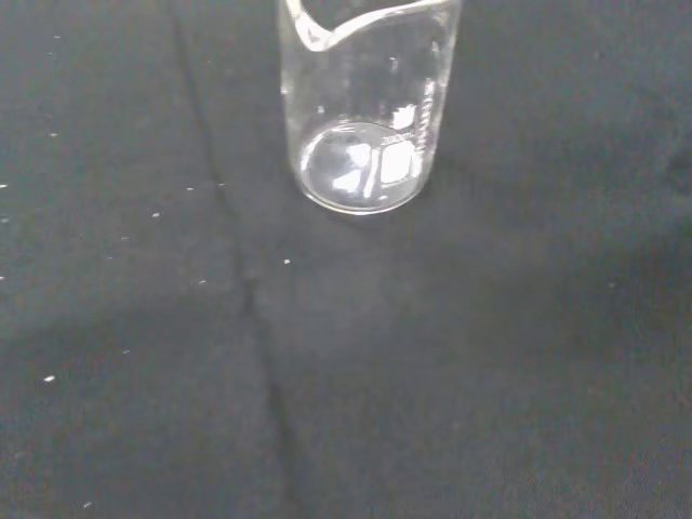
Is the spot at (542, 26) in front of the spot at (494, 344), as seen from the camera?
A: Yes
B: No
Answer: B: No
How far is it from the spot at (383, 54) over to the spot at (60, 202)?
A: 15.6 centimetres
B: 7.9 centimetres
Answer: A: 15.6 centimetres
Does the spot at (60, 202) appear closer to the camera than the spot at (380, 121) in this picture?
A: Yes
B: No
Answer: B: No
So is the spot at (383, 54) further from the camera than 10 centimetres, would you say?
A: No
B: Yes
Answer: B: Yes
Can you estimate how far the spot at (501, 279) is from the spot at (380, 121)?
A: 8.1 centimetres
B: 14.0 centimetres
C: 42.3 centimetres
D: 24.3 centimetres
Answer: A: 8.1 centimetres
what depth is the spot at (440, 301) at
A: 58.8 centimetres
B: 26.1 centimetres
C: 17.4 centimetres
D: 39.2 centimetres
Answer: B: 26.1 centimetres
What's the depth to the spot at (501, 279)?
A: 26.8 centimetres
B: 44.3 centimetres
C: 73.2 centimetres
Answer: A: 26.8 centimetres
